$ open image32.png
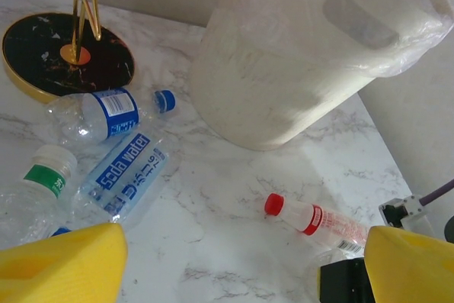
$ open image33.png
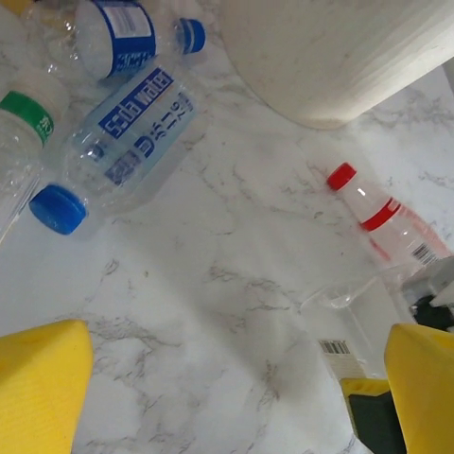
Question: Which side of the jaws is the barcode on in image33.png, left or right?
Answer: right

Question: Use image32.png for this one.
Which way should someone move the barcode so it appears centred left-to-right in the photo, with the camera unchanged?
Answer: right

